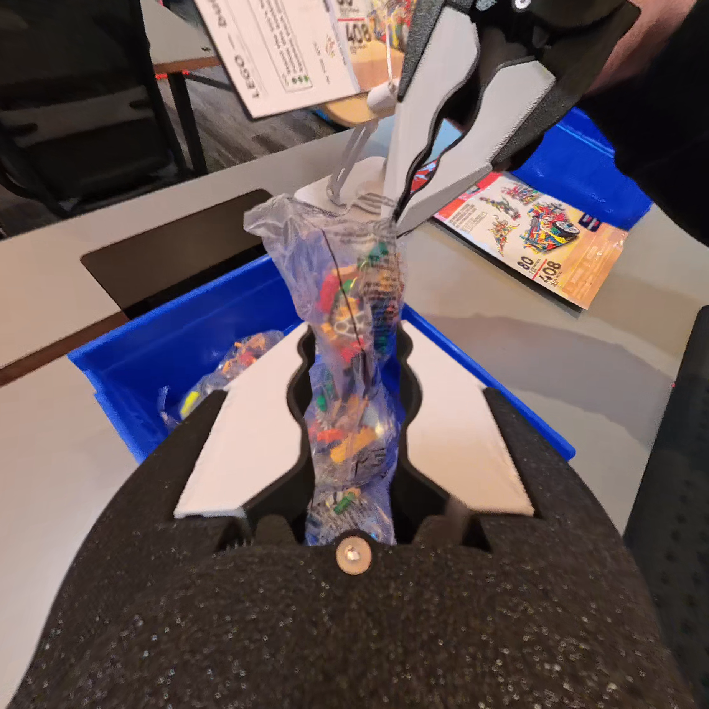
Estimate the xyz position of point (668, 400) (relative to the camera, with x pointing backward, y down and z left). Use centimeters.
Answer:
(-39.0, 5.9, -40.7)

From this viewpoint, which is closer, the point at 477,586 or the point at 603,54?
the point at 477,586

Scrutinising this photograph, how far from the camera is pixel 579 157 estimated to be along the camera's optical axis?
0.52 metres

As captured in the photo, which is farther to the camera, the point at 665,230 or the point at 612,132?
the point at 665,230

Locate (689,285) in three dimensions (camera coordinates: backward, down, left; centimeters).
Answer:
(-52.6, -12.0, -58.4)

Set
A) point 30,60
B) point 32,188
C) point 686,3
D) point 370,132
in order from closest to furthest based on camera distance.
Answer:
point 686,3
point 370,132
point 30,60
point 32,188

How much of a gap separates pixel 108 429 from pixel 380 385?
262 millimetres

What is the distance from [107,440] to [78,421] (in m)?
0.03

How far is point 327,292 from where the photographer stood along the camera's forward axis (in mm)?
122

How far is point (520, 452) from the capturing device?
72 mm

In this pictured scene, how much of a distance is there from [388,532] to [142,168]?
1458 mm

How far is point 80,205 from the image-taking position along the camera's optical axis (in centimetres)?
108.7

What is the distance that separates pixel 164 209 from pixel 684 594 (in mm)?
688

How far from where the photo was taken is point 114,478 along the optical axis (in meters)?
0.26

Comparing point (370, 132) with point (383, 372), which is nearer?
point (383, 372)

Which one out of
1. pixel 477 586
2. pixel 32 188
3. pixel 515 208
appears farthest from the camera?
pixel 32 188

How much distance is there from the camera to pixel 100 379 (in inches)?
8.08

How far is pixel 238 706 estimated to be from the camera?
37 millimetres

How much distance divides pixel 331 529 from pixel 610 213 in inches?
26.56

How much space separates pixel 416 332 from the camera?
121 millimetres

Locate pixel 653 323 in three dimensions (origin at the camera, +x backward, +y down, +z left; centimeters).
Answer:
(-46.0, -4.8, -45.5)

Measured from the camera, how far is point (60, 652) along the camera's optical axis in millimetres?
45

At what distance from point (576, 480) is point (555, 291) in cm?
46.6
